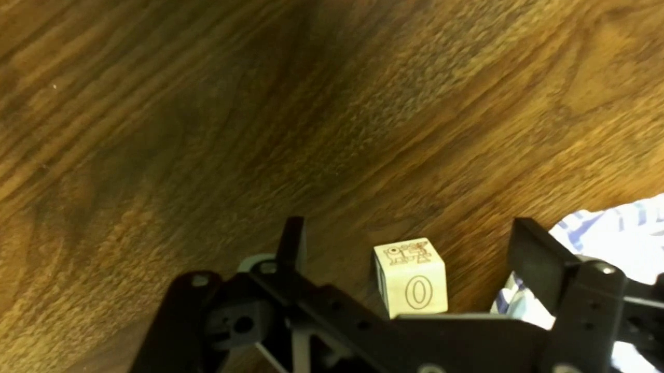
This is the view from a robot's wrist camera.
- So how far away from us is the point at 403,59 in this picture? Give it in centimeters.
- 18.1 cm
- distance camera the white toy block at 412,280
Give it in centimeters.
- 18.7 cm
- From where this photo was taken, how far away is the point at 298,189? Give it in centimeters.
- 19.5 cm
